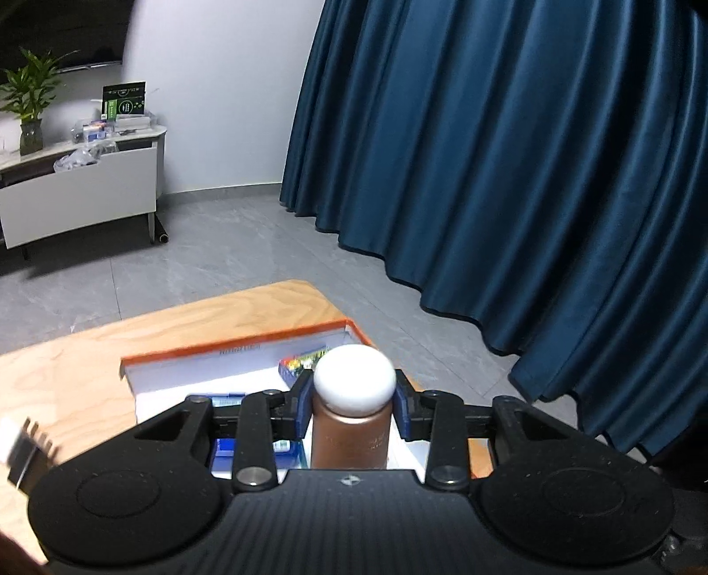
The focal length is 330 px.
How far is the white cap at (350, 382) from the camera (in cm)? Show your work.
True span ≈ 2.9 cm
Edge pixels: (327, 406), (381, 353)
Span in pixels = √((381 − 327)² + (406 − 353)²) = 76 px
Distance = focal length × true span ÷ span in pixels = 330 × 2.9 ÷ 76 = 12.6 cm
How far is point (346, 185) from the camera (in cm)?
140.0
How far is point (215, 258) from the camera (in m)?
1.156
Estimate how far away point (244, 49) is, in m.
1.125
